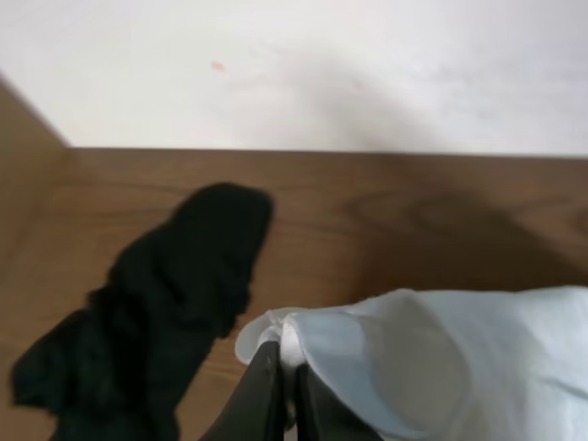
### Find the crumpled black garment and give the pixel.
161,311

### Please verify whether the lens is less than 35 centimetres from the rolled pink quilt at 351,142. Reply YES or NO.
Not in frame

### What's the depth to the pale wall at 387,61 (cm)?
46.3 centimetres

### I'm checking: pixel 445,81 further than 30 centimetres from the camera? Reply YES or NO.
YES

